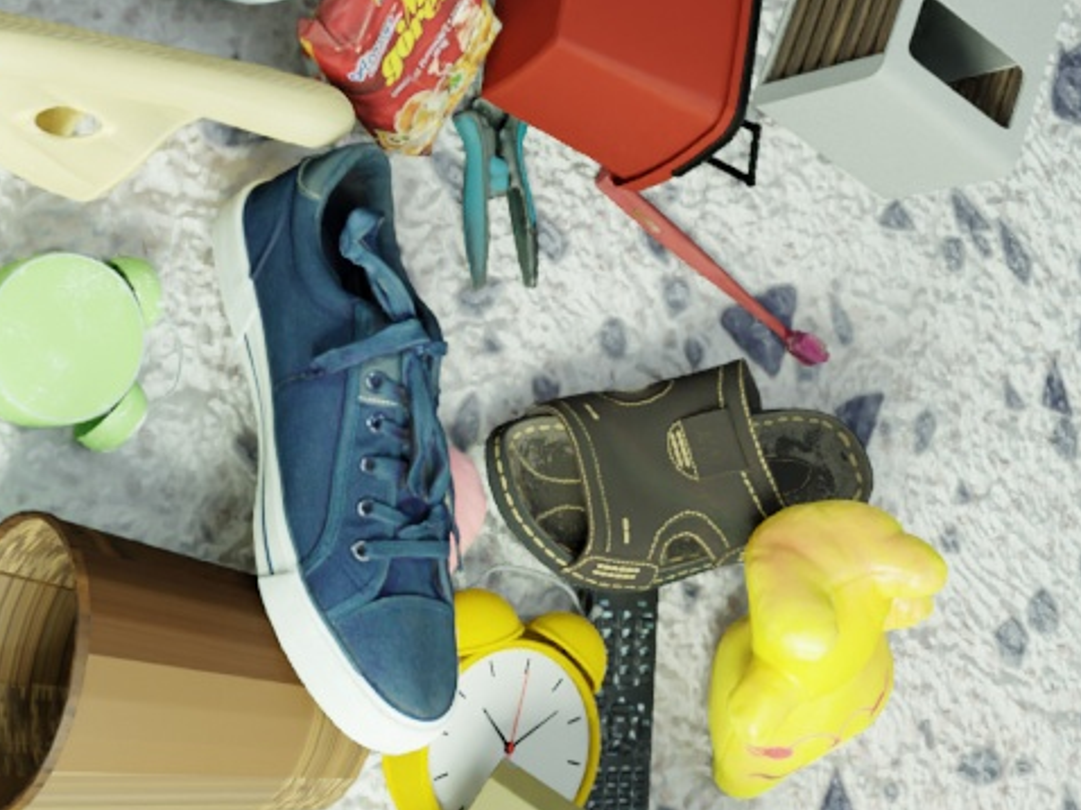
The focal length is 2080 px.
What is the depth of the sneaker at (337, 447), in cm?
96.1
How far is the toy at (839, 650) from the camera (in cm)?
112.5
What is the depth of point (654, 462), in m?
1.104
